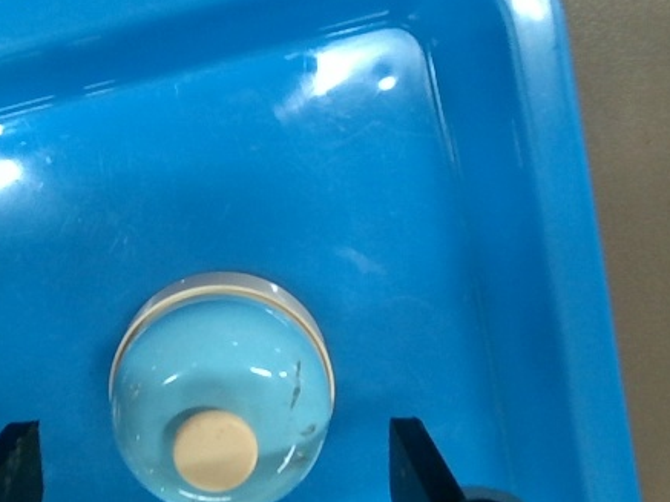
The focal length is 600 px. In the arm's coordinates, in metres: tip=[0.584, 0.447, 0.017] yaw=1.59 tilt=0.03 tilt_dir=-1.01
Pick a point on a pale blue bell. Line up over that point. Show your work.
Pale blue bell: pixel (221, 393)
Where the gripper would land: (214, 430)
Offset right in the image ~ 0.003 m
Offset up in the image ~ 0.019 m
Image right, in the arm's axes = (cos(yaw), sin(yaw)) = (cos(1.59), sin(1.59)) = (-0.019, 1.000)
Image up, in the arm's axes = (-sin(yaw), cos(yaw)) = (-1.000, -0.019)
Move = offset right * image right + offset up * image up = 0.003 * (-0.019, 1.000) + 0.019 * (-1.000, -0.019) = (-0.019, 0.003) m
Goal = tip + move = (0.584, 0.447) + (-0.019, 0.003) = (0.565, 0.450) m
Length of the move = sqrt((-0.019)**2 + 0.003**2) = 0.019 m
Lined up to begin with (within 0.02 m)? 0.019 < 0.02, so yes
